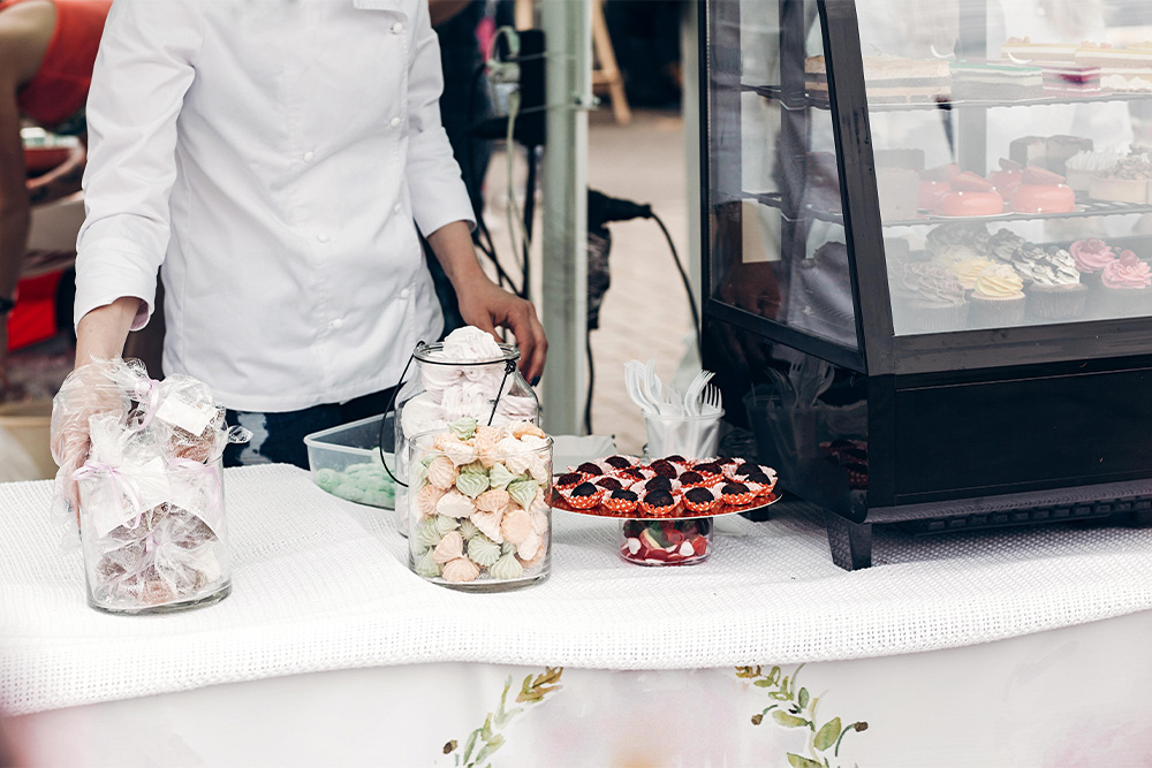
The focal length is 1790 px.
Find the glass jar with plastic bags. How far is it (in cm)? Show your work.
Pixel: (145, 487)
Edges: (122, 360), (168, 609)
Size in pixels = √((168 − 122)² + (609 − 360)²) = 253 px
Actual size ≈ 24.0 cm
Depth = focal length × actual size ÷ size in pixels = 1790 × 24.0 ÷ 253 = 169.8 cm
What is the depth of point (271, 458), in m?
2.196
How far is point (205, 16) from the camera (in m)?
1.982
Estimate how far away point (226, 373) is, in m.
2.137
